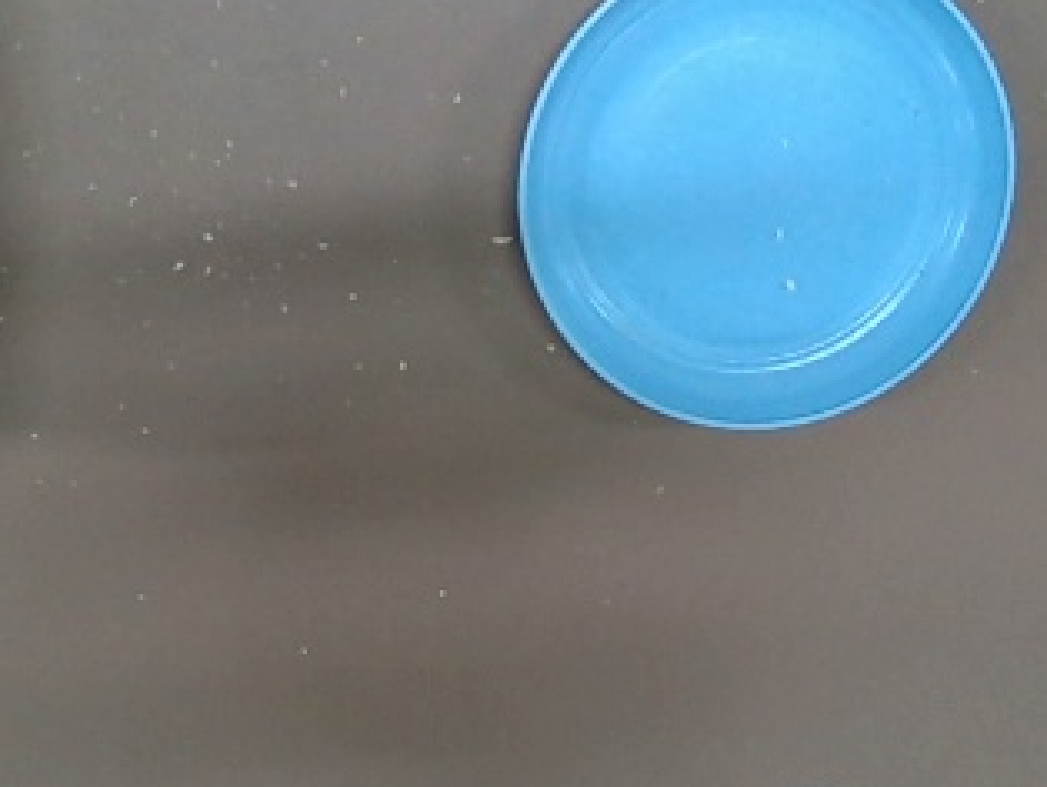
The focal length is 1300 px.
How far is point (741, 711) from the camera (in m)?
0.603
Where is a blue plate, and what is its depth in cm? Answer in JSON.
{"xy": [768, 165], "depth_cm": 52.5}
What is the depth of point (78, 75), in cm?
50.5
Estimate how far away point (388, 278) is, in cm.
53.6
